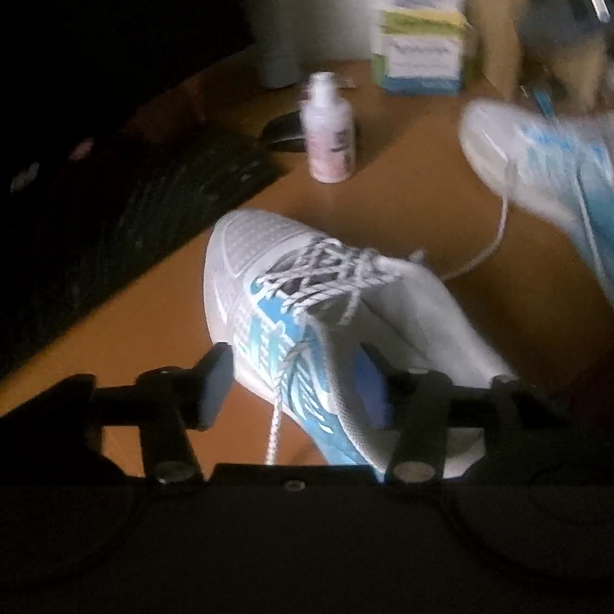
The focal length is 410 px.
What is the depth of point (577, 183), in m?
0.255
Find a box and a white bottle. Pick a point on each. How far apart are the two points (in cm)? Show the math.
Box: at (417, 24), depth ≈ 40.6 cm
White bottle: at (326, 115), depth ≈ 33.6 cm
Difference across the image ≈ 19.2 cm
Depth difference = 40.6 − 33.6 = 7.0 cm
Total distance = √(difference across the image² + depth difference²) = √(19.2² + 7.0²) = 20.4 cm
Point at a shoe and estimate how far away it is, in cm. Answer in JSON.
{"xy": [296, 300], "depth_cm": 20.5}
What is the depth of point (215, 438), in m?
0.246
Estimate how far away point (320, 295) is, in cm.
20.3
